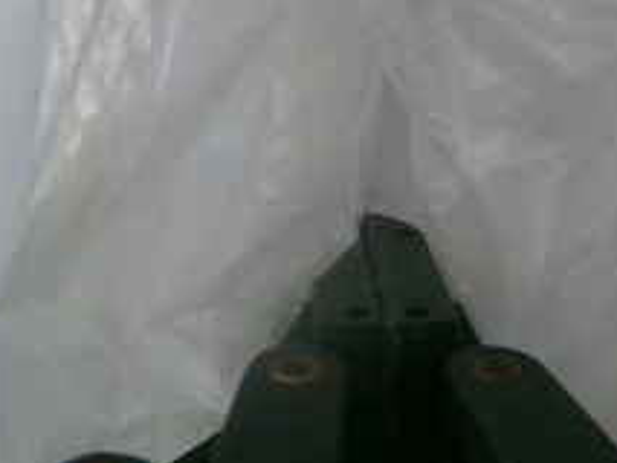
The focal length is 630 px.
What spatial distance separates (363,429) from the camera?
0.264 ft

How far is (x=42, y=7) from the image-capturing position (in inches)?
4.80

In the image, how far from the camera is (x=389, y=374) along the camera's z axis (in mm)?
79

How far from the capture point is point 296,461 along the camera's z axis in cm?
5.9
